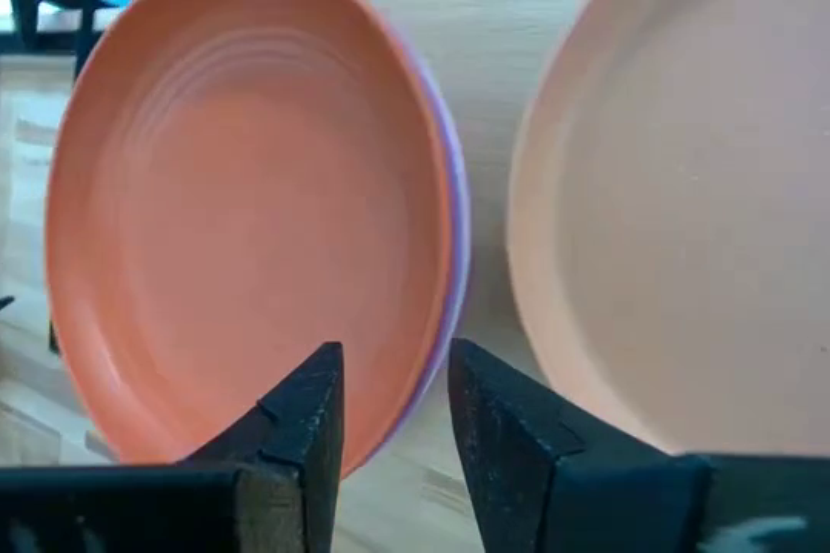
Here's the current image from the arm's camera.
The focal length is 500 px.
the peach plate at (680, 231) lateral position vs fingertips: 0.086 m to the right.
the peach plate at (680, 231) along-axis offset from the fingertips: 0.045 m.
